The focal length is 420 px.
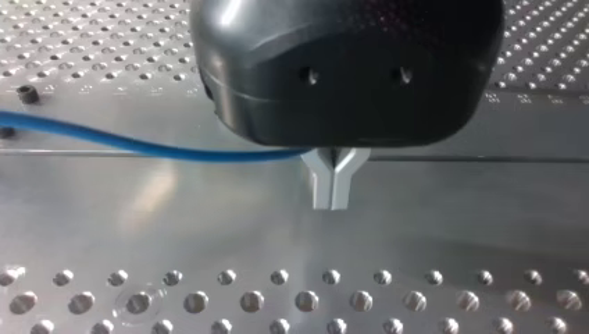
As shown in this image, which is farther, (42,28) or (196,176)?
(42,28)

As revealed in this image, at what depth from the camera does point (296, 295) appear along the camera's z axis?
0.156 metres

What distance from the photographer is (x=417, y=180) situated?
20.4cm

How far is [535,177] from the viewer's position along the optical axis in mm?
209

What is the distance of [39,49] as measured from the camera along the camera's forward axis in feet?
0.895

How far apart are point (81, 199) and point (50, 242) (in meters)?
0.023

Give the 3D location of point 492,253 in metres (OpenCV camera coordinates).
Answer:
(0.080, 0.030, 0.175)

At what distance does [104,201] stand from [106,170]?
0.020 meters

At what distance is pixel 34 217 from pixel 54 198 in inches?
0.47

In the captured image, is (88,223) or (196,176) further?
(196,176)

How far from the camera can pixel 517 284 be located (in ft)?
0.540

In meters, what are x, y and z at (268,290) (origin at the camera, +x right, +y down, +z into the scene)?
(-0.011, 0.041, 0.158)

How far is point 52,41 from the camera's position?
28.0cm

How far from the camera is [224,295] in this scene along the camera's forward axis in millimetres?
155

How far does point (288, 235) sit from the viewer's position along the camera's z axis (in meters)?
0.176

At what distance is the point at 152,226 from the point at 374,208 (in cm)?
9.6

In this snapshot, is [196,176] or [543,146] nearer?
[196,176]

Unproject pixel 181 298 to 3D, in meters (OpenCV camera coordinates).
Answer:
(-0.043, 0.043, 0.154)

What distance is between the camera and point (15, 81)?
0.804ft

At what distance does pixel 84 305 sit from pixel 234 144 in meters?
0.101

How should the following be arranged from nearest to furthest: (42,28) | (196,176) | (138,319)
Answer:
(138,319) < (196,176) < (42,28)

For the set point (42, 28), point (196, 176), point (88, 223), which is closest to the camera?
point (88, 223)

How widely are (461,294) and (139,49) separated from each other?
0.242 m
